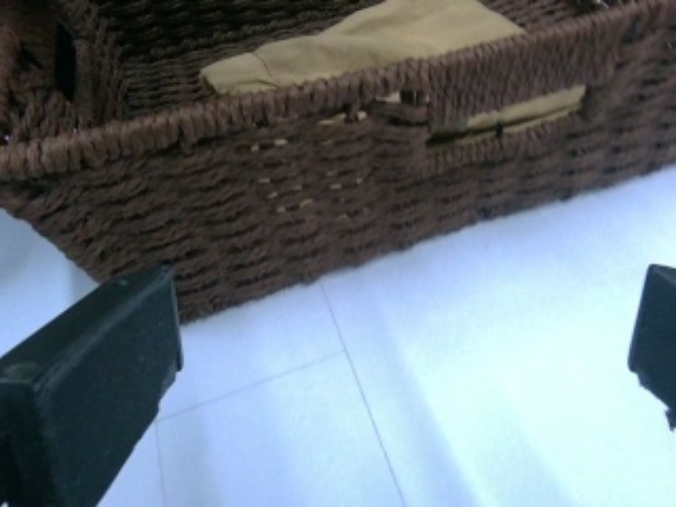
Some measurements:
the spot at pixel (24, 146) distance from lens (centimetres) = 14.3
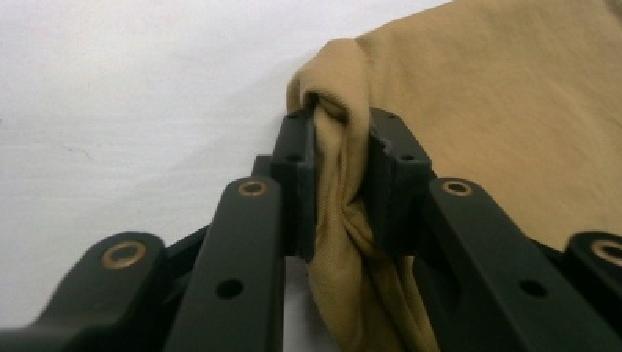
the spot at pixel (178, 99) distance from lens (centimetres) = 11.1
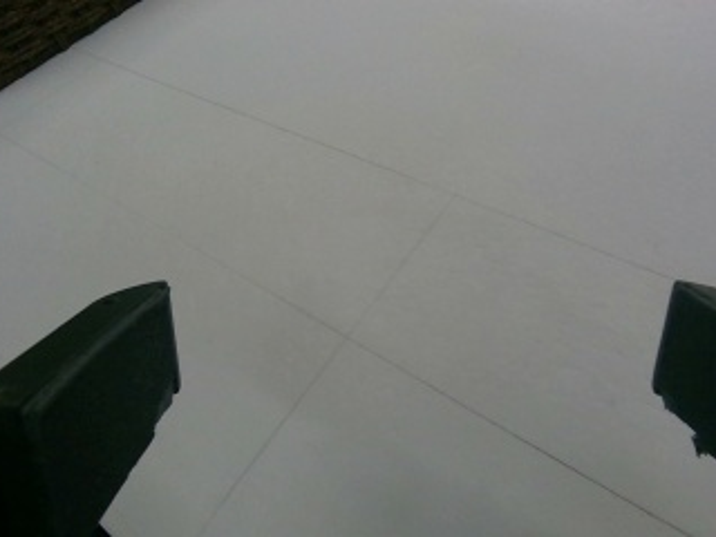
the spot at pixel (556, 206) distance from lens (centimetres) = 23.0
